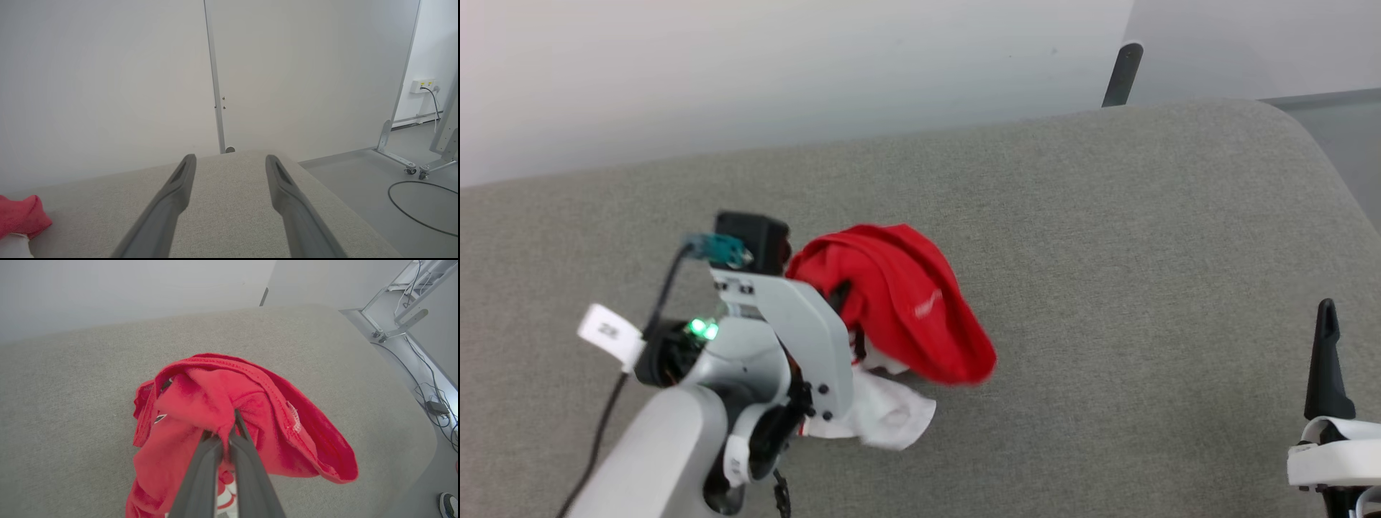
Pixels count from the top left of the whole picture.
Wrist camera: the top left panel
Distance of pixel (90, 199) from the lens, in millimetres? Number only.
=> 354
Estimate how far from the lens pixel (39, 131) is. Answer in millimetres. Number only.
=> 535
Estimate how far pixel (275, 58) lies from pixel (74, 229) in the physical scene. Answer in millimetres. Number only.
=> 717
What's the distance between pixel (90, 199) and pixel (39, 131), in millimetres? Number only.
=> 385
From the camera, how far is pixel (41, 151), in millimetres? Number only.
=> 557
